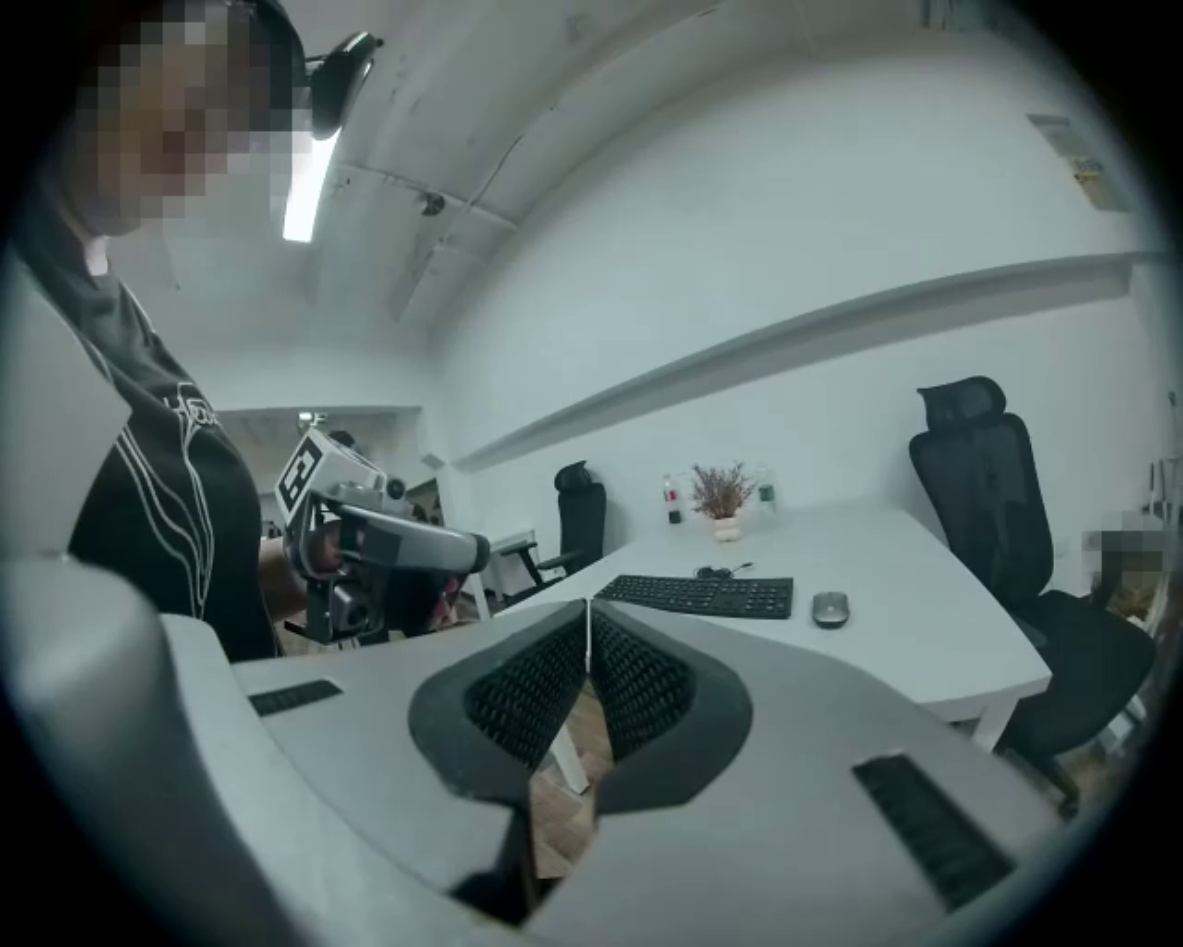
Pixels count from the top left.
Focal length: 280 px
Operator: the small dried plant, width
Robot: 8.1 in
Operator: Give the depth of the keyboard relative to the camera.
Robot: 21.1 in
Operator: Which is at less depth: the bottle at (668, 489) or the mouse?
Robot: the mouse
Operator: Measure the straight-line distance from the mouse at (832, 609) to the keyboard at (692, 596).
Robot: 10.6 in
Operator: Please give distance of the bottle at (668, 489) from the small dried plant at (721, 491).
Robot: 18.4 in
